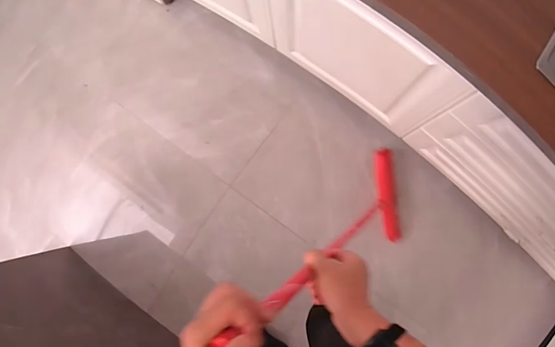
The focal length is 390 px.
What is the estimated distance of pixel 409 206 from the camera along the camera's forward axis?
1321 millimetres

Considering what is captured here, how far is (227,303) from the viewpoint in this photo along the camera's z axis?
33.9 centimetres

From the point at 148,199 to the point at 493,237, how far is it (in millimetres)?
1331

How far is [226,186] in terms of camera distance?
1.413 meters

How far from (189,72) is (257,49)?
27.4 cm

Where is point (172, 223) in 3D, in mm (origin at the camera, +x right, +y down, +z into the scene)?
(-402, 180, 1432)

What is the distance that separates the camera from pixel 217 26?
4.659ft

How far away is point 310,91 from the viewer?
140.4 cm

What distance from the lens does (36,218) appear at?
140.4cm

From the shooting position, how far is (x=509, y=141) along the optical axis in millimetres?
710

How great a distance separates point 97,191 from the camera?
1428 mm

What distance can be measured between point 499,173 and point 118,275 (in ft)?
4.353

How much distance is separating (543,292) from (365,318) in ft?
4.374

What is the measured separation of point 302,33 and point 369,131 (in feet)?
1.522

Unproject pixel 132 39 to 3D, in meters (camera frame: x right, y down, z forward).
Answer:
(-0.608, -0.578, 1.476)

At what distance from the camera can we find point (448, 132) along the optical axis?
0.933 metres

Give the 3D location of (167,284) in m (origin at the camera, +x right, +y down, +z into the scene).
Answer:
(-0.425, 0.405, 1.381)
